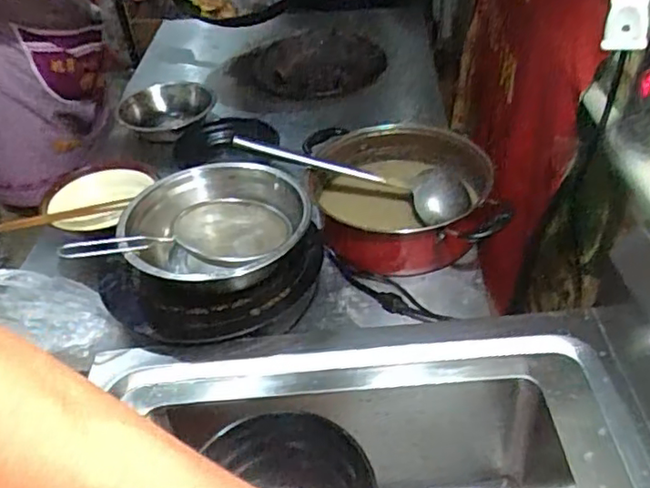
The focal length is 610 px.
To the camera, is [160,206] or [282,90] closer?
[160,206]

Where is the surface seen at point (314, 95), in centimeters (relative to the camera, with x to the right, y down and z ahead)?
(-2.3, -32.3, 133.5)

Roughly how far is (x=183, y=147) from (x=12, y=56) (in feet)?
1.167

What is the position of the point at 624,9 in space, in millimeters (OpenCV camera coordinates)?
(229, -179, 469)

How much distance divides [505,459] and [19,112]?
1054mm

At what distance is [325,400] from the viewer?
2.138 ft

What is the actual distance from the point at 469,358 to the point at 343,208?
1.169ft

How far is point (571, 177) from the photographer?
2.680 feet

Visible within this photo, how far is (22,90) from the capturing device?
1.170m

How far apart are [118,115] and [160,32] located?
592mm

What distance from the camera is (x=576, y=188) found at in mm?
808

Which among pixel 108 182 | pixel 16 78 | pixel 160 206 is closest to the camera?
pixel 160 206

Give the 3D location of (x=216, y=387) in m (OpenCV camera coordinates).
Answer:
(-0.119, 0.157, 0.672)

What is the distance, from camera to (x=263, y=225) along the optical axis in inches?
31.84

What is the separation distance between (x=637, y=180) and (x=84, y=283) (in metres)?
0.687

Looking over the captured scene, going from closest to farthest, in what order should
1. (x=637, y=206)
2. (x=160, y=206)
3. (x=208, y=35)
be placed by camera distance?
(x=637, y=206)
(x=160, y=206)
(x=208, y=35)

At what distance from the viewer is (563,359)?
2.115 ft

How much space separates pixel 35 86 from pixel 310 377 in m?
0.868

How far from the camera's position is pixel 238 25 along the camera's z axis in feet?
4.309

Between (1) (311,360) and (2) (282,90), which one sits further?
(2) (282,90)

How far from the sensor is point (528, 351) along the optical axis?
657 millimetres

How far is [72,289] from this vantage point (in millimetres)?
833
